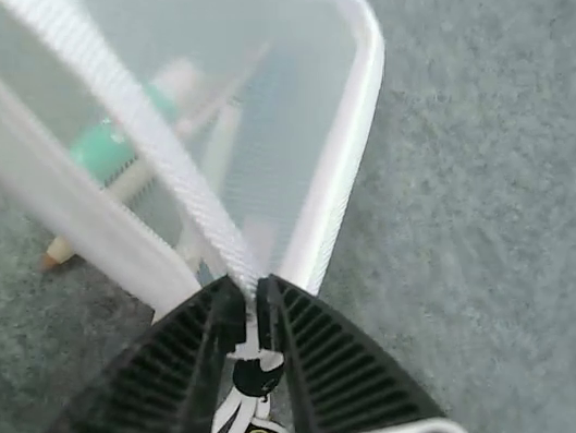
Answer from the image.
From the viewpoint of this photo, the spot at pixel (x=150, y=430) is 8.0 centimetres away.
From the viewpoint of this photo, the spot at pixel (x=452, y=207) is 27.4 centimetres away.
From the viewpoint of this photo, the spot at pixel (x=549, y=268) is 28.3 centimetres away.
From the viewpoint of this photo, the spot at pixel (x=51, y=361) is 20.2 centimetres away.
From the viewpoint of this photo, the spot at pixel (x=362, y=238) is 25.4 centimetres away.
